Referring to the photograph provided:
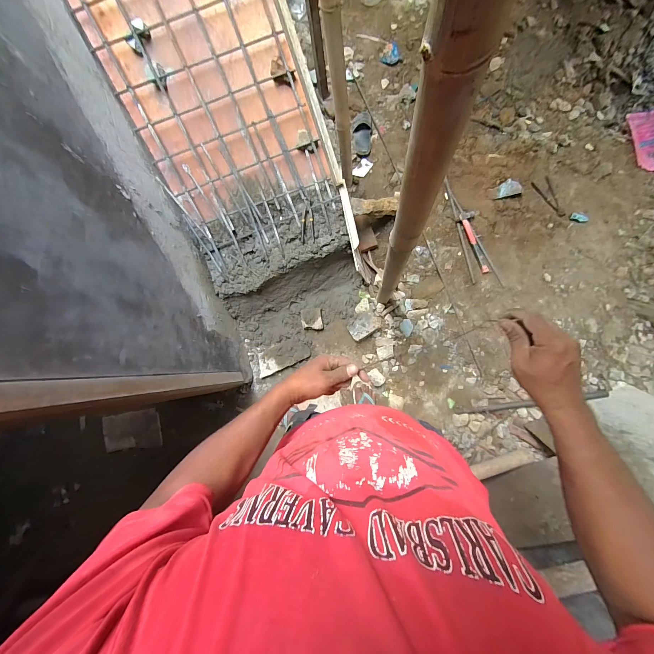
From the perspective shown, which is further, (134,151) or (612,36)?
(612,36)

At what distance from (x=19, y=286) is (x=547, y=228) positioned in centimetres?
190.9

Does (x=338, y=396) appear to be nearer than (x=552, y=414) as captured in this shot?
No

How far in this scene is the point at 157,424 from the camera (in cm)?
155.1

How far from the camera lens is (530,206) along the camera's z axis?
145.0 centimetres

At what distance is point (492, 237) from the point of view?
1454mm

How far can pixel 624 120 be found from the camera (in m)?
1.596

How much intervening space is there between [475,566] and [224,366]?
3.725 ft

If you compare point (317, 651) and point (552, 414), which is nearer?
point (317, 651)

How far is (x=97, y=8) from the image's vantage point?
1.081 meters

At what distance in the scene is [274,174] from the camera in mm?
1361

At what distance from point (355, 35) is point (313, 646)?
8.243 ft

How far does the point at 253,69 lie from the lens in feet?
3.955

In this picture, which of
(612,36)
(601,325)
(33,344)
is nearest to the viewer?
(33,344)

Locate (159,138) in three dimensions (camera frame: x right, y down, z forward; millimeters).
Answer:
(-726, -815, 1242)

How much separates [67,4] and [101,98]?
0.385 metres

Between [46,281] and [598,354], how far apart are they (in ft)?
6.472

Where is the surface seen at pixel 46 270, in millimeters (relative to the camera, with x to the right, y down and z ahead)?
(-556, -112, 569)

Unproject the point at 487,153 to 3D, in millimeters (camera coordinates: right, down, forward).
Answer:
(849, -921, 1524)

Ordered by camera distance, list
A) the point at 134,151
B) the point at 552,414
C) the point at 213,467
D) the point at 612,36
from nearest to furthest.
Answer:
the point at 552,414
the point at 213,467
the point at 134,151
the point at 612,36

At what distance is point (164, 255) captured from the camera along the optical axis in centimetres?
105.9

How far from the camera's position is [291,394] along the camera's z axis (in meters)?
0.477

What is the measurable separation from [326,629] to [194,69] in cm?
169.0
